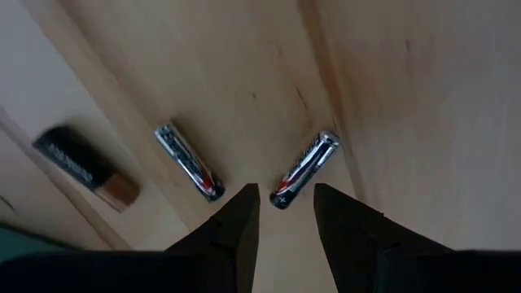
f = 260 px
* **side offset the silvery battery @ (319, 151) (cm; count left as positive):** -1.4
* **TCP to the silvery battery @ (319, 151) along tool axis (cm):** 0.8
